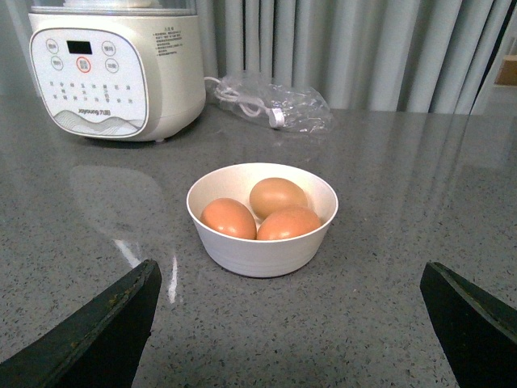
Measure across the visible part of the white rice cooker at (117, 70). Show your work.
Physical size ≈ 22.0 cm
Endpoints: (34, 70), (202, 70)
Size in the image = 202 − 34 = 168 px
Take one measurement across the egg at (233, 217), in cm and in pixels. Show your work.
Physical size ≈ 4.2 cm
Endpoints: (204, 208), (255, 225)
Size in the image = √((255 − 204)² + (225 − 208)²) = 54 px
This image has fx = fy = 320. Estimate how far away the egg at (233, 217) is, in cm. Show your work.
Depth = focal length × physical size ÷ size in the image = 320 × 4.2 ÷ 54 = 24.9 cm
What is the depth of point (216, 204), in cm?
25.5
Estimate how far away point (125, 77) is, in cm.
38.6
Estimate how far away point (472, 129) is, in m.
0.547
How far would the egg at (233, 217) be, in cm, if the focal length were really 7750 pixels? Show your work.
Depth = focal length × physical size ÷ size in the image = 7750 × 4.2 ÷ 54 = 602.8 cm
